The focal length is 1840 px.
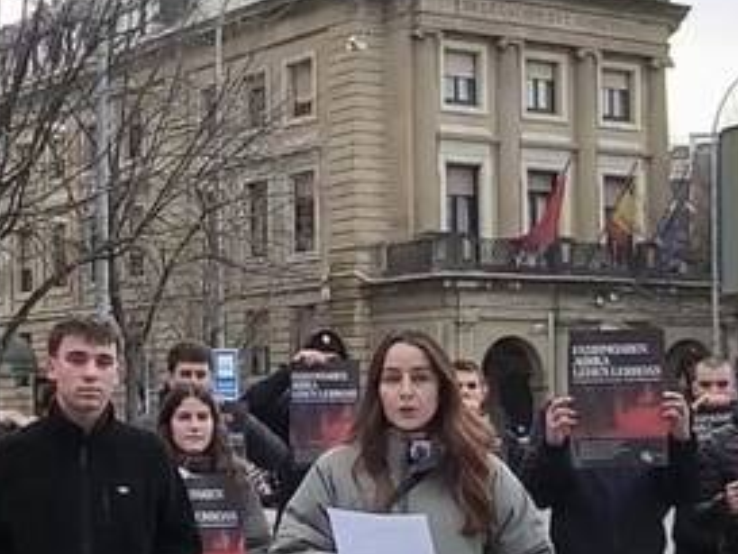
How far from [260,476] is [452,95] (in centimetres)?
5103

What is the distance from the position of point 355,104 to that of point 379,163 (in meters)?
2.05

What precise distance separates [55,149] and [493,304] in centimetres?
3832

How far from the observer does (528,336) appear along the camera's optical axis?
196 ft

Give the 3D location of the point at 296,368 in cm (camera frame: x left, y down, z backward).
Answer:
(42, 53, -1060)

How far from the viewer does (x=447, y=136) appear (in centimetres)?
5977

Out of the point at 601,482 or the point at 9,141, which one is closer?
the point at 601,482

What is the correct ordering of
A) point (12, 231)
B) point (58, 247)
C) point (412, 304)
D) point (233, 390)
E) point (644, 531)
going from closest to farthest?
1. point (644, 531)
2. point (12, 231)
3. point (58, 247)
4. point (233, 390)
5. point (412, 304)

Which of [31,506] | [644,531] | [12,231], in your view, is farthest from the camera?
[12,231]

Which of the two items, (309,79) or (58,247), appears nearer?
(58,247)

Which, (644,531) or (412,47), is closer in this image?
(644,531)

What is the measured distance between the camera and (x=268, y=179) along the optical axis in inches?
2026

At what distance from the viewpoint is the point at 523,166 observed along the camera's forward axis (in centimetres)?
6162

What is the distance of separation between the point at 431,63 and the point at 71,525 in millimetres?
53817

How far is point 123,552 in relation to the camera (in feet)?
19.9

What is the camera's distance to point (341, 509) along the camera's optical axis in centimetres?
559

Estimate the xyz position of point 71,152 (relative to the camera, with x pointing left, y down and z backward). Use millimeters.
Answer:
(4469, -1870, -27461)

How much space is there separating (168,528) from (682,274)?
55.4 metres

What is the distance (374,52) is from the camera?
193ft

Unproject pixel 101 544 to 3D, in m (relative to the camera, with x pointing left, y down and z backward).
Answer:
(0.89, 0.89, -6.04)

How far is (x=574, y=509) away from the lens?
7932 mm

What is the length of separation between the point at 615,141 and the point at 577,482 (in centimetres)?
5656

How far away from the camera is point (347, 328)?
59349 millimetres
